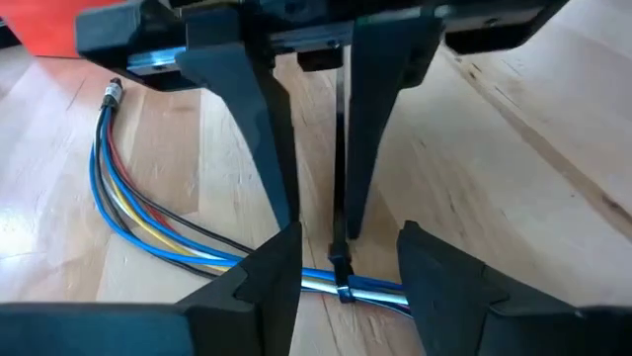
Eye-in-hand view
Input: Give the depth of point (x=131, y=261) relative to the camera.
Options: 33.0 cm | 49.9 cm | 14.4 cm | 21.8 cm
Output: 14.4 cm
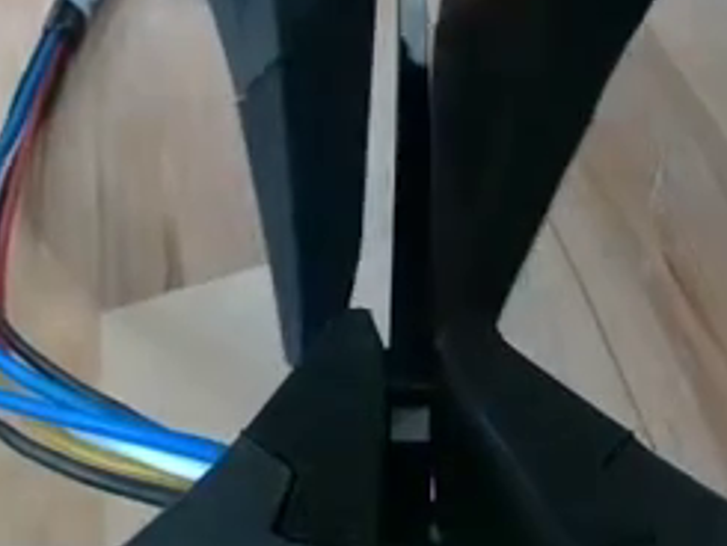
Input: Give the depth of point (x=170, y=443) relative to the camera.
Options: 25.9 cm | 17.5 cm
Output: 17.5 cm
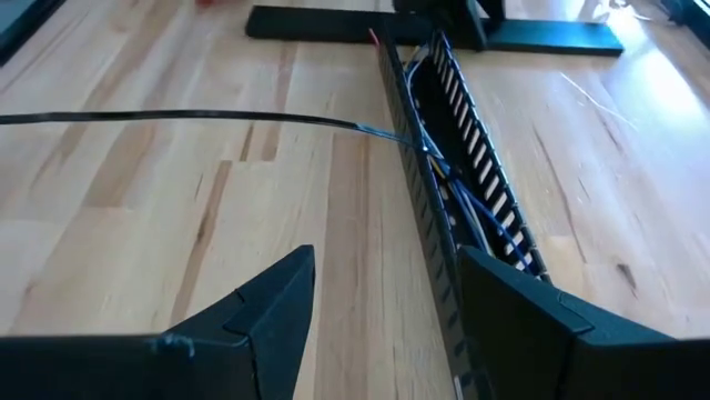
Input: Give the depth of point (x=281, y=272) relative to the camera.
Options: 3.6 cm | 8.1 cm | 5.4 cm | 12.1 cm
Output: 8.1 cm
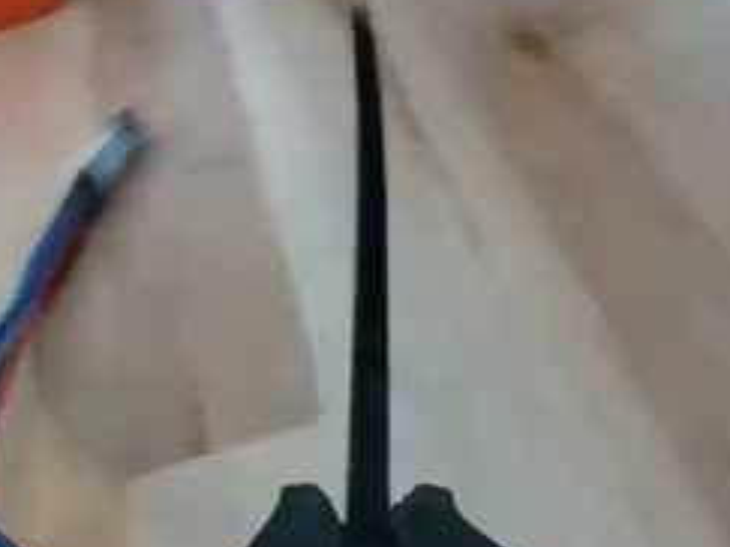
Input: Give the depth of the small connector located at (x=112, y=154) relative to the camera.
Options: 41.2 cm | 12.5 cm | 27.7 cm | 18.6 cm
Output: 27.7 cm
